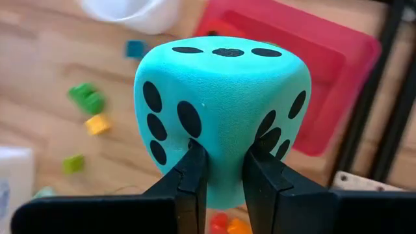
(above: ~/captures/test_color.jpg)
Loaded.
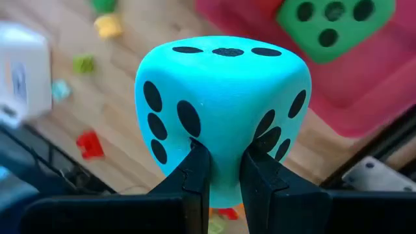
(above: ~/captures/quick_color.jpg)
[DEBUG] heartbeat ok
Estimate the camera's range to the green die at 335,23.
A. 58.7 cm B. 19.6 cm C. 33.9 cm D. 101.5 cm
B

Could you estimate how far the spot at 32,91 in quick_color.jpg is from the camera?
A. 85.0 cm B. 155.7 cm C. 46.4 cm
C

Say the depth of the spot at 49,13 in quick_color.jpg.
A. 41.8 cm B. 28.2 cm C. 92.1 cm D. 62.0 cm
A

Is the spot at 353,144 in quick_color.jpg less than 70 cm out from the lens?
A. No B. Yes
B

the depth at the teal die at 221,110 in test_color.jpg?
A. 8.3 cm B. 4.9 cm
A

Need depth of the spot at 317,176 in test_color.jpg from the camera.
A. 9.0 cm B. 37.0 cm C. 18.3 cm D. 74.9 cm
B

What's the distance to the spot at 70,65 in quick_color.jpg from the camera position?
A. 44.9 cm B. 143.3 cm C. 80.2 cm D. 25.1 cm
A

